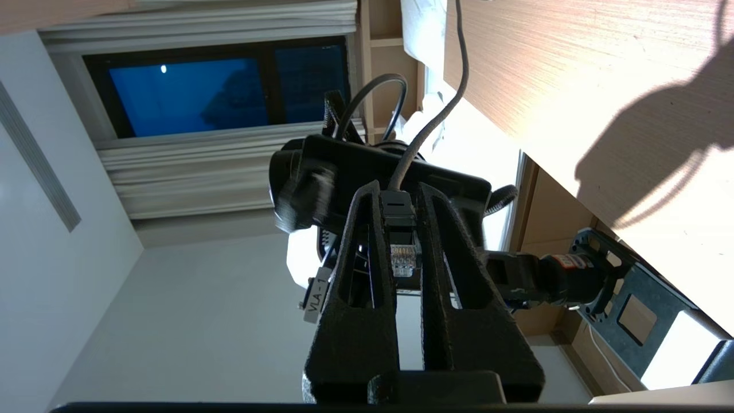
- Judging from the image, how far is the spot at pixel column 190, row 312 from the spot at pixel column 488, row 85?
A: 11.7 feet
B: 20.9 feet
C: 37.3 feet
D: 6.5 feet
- D
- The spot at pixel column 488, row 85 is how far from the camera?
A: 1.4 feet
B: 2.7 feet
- B
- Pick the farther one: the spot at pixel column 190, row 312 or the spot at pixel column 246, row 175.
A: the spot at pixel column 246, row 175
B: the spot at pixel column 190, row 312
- A
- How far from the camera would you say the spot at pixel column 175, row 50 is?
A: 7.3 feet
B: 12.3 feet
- A
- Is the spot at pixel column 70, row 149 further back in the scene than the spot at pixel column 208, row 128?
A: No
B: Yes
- A
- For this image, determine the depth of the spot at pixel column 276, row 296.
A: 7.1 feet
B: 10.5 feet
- A
